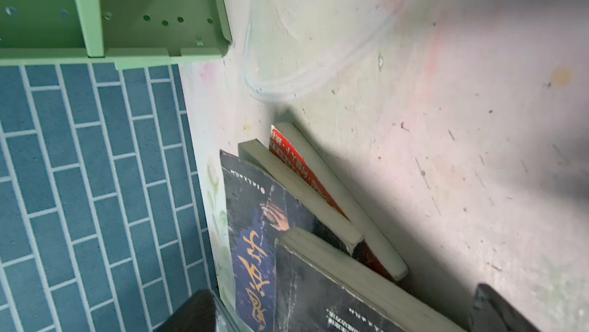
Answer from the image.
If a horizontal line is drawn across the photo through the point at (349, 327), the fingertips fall above it.
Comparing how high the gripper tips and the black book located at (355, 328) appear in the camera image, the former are higher.
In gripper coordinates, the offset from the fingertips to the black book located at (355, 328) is 0 inches to the right, 3 inches down and 1 inch forward.
